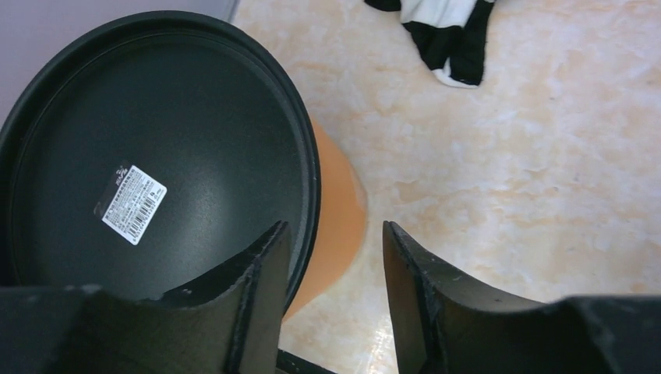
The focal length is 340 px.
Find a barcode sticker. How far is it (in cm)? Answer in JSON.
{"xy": [131, 204], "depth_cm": 21.0}
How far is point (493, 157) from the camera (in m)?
0.41
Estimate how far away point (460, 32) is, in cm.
41.6
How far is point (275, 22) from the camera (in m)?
0.50
